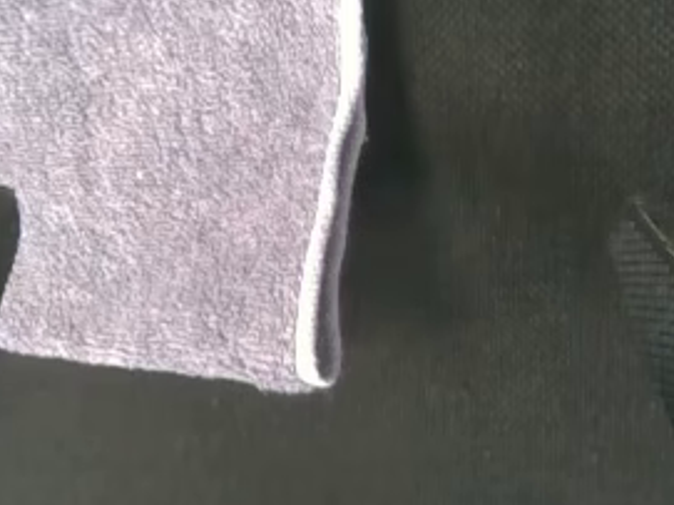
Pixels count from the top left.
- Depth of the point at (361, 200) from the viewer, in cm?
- 21.4 cm
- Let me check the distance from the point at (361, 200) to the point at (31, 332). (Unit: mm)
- 120 mm
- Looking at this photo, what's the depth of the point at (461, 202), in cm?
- 20.8 cm
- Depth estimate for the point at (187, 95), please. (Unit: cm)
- 20.6 cm
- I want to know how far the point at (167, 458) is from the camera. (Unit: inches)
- 10.6 in
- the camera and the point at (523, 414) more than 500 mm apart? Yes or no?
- no
